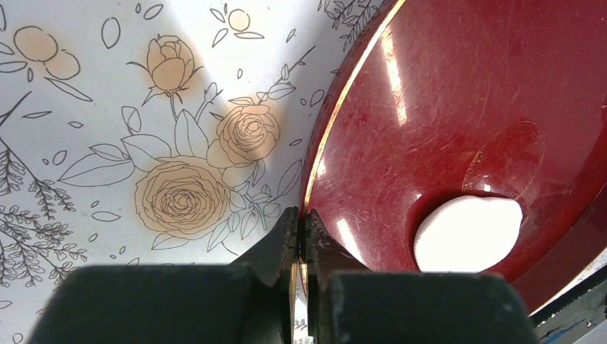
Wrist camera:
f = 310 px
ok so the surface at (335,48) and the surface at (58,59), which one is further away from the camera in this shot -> The surface at (335,48).
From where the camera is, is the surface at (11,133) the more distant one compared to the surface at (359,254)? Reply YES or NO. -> NO.
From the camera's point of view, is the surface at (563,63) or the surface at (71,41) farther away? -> The surface at (563,63).
